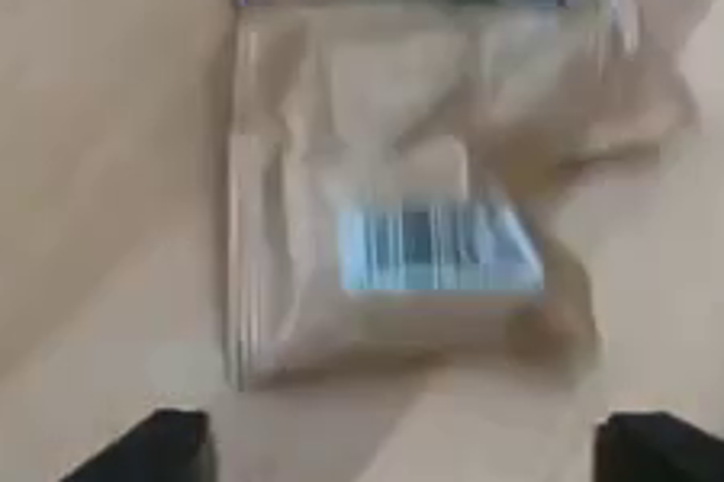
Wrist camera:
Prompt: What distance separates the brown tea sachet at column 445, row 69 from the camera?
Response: The camera is 6.8 in from the brown tea sachet at column 445, row 69.

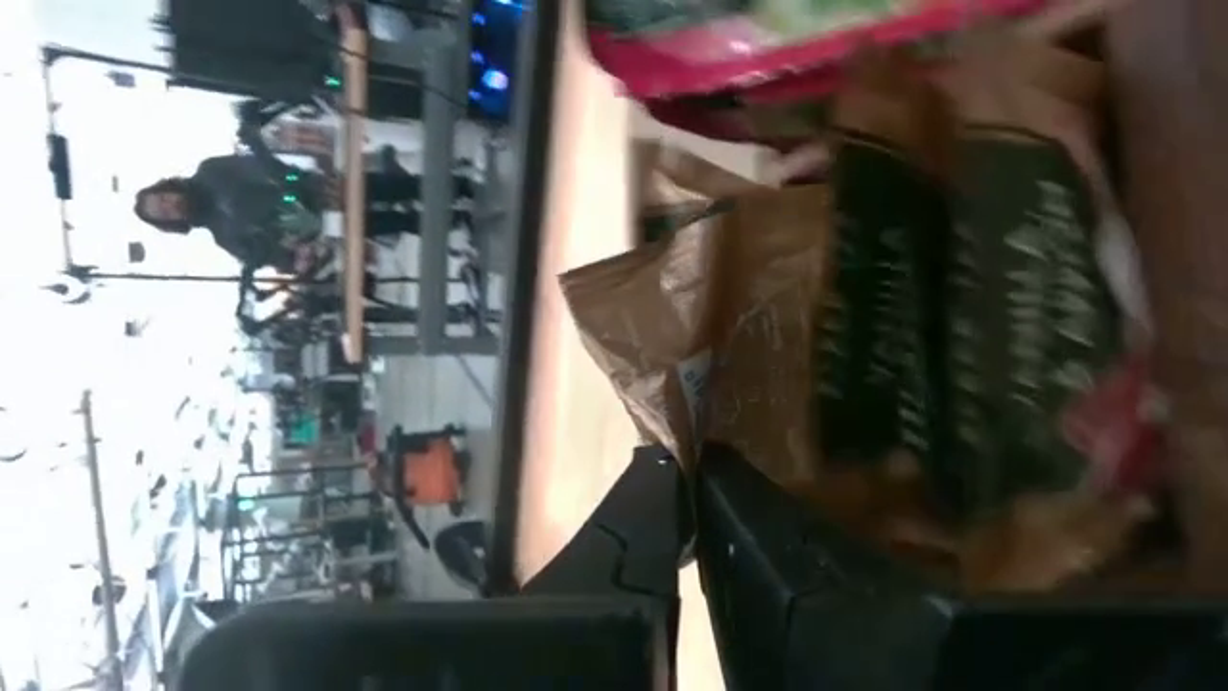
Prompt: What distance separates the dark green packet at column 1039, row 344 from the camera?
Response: The camera is 4.1 in from the dark green packet at column 1039, row 344.

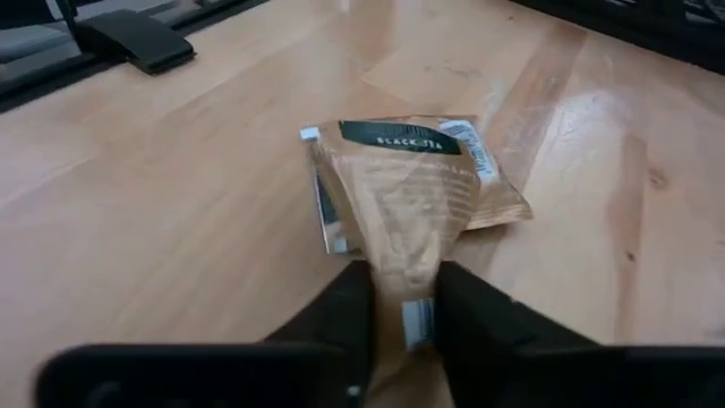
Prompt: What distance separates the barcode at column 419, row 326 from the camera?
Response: The camera is 3.4 in from the barcode at column 419, row 326.

